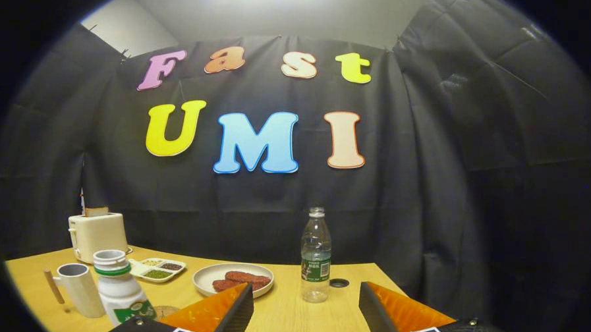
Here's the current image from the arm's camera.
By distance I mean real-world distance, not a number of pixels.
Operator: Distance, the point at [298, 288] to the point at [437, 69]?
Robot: Straight line: 45.4 inches.
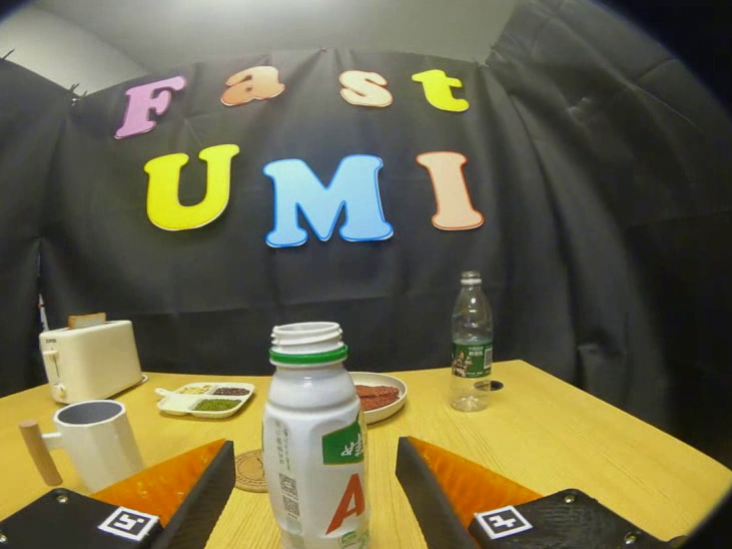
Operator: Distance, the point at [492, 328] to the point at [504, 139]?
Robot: Straight line: 32.1 inches.
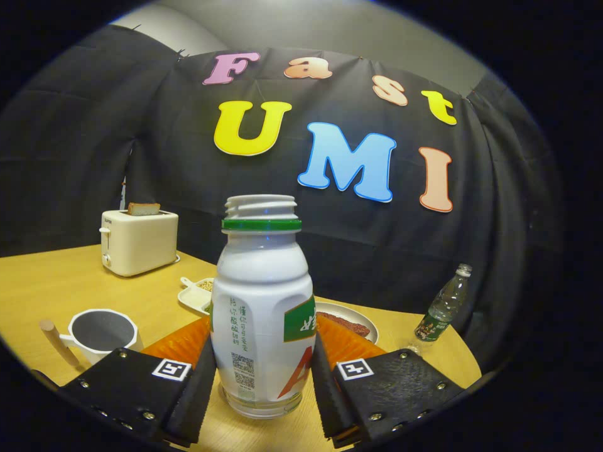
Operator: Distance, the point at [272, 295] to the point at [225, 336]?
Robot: Straight line: 1.4 inches.
